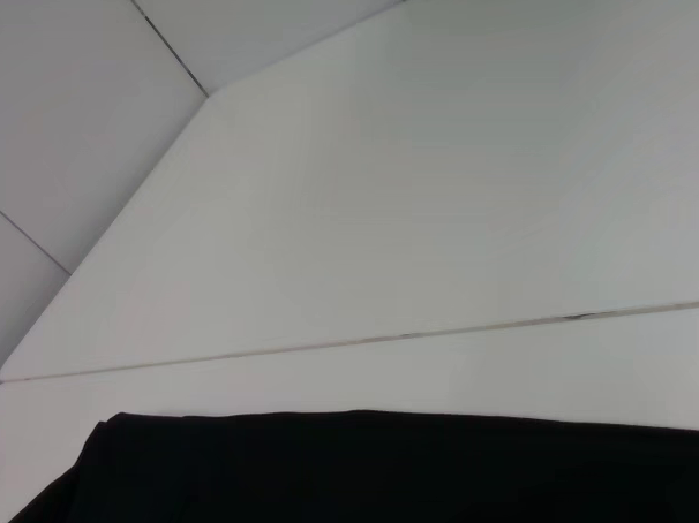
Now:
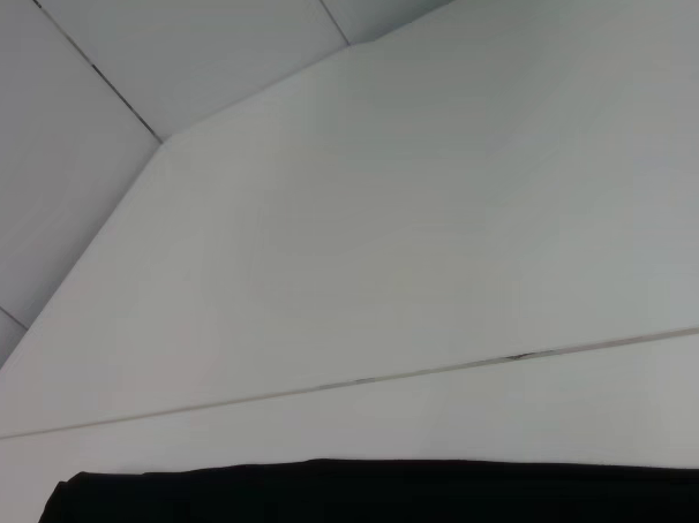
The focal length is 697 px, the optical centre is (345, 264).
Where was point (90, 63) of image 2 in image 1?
[141, 12]
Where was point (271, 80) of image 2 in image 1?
[322, 34]
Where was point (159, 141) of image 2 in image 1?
[206, 93]
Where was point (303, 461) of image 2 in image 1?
[345, 412]
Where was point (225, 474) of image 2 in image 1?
[264, 420]
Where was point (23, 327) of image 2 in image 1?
[67, 272]
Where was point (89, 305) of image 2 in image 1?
[132, 253]
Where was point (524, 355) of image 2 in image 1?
[582, 315]
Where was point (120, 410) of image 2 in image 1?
[161, 355]
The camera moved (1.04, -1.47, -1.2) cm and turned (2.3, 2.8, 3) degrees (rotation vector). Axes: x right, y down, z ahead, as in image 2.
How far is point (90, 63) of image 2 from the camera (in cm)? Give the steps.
Same point in image 1: (141, 12)
Lens distortion: small
With the camera's turn undone = (141, 12) rotated by (-2.3, -2.8, -3) degrees = (94, 51)
Parallax in y = 51 - 63 = -12 px
Pixels from centre = 51 - 264 = -213 px
Depth = (focal length * move down - pixels from centre * move ahead) / parallax = (697 * (-1.47) - (-213) * (-1.2)) / (-12) = (-1024.59 - 255.6) / (-12) = -1280.19 / (-12) = 106.7 cm
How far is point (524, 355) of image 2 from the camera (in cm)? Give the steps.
Same point in image 1: (582, 315)
Lens distortion: small
With the camera's turn undone = (582, 315) rotated by (-2.3, -2.8, -3) degrees = (548, 331)
Parallax in x = 548 - 524 = 24 px
Pixels from centre = 548 - 345 = 203 px
Depth = (focal length * move right - pixels from centre * move ahead) / parallax = (697 * 1.04 - 203 * (-1.2)) / 24 = (724.88 - (-243.6)) / 24 = 968.48 / 24 = 40.4 cm
